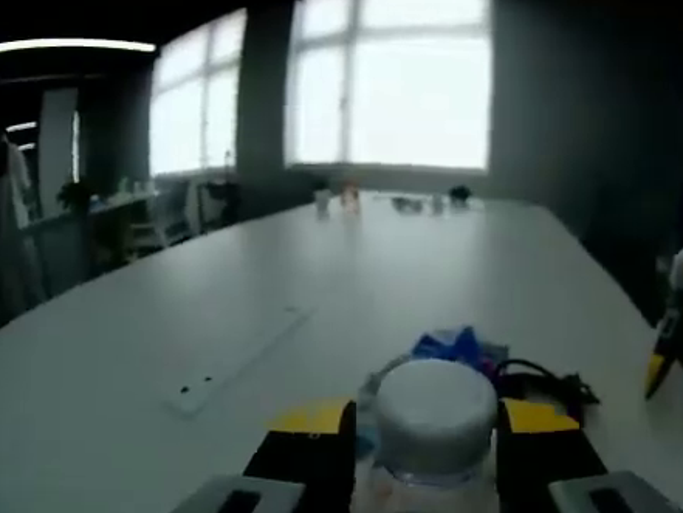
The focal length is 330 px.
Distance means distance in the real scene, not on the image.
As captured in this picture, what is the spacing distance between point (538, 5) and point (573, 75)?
62.5cm

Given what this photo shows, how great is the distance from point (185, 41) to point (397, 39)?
2.712 meters

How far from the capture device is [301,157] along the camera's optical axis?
2819 mm

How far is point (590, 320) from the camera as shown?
0.413 m

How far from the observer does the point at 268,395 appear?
32.2 cm

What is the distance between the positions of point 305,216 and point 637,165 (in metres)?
2.242

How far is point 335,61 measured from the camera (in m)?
2.440

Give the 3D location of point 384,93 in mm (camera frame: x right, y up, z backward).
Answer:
(289, 1277, -2351)

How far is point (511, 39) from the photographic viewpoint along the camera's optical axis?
5.758 ft

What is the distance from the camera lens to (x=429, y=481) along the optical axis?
7.0 cm

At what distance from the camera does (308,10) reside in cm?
239.4

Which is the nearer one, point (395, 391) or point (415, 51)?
point (395, 391)

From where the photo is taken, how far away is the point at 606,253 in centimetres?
177.3

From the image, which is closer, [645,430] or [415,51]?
[645,430]

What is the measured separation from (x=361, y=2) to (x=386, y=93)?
91.4 centimetres

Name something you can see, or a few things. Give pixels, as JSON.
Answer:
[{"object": "clear water bottle", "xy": [420, 510]}]

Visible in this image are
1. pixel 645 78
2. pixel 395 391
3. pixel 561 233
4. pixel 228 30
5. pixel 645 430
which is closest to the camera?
pixel 395 391

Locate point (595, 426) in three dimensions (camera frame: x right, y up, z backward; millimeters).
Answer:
(237, -170, -217)
